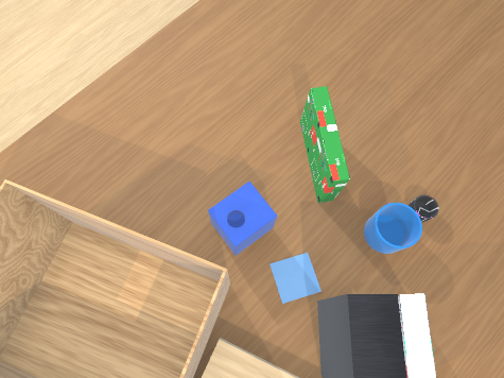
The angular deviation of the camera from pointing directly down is 19°.
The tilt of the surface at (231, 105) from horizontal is 0°.
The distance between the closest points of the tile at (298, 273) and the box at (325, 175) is 7.1 cm.
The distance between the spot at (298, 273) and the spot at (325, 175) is 13.0 cm.
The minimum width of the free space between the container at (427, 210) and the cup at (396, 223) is 1.4 cm.
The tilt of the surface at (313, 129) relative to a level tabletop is 90°.
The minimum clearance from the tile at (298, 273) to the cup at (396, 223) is 8.0 cm.
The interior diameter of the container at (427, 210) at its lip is 2.9 cm.
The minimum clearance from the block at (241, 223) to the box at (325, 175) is 7.2 cm.
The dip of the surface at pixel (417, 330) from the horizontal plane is 21°.
